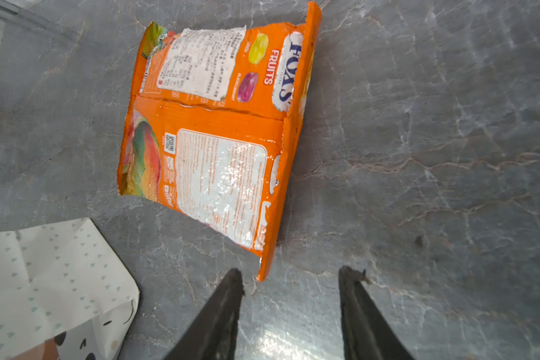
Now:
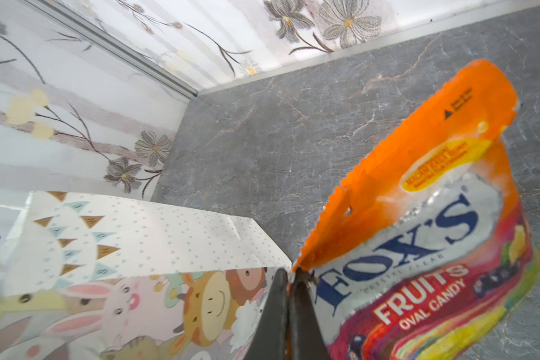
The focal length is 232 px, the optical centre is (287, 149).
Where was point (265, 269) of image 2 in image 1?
[59, 339]
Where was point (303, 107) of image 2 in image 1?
[149, 18]
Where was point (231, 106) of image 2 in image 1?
[56, 27]
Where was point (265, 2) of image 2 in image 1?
out of view
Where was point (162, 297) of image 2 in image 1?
out of view
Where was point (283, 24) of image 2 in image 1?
out of view
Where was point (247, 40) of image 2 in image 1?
out of view
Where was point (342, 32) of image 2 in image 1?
out of view
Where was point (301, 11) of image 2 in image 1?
out of view
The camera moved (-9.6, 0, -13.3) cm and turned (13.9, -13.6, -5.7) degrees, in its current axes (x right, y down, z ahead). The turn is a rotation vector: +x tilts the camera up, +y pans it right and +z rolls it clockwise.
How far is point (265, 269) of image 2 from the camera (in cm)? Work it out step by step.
In image 1: (59, 339)
Lens distortion: small, but non-square pixels can throw off triangulation
Estimated depth ≈ 28.3 cm
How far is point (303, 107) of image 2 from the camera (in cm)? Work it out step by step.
In image 1: (149, 18)
Lens distortion: small, but non-square pixels can throw off triangulation
Estimated depth ≈ 41.5 cm
